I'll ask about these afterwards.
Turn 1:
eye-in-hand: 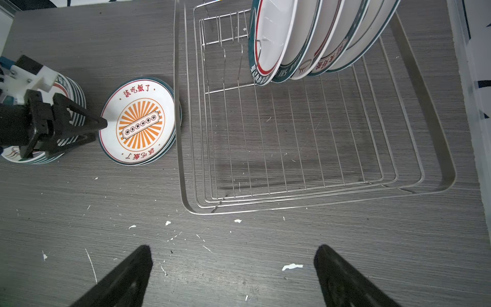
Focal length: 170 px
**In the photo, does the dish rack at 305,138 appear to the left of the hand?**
no

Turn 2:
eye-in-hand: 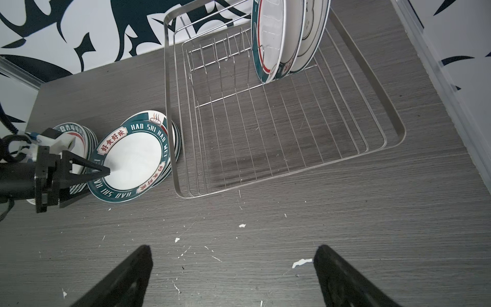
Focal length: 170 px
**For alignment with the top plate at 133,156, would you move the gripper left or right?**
left

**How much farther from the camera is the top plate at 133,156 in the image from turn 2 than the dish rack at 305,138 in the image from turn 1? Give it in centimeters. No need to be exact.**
9 cm

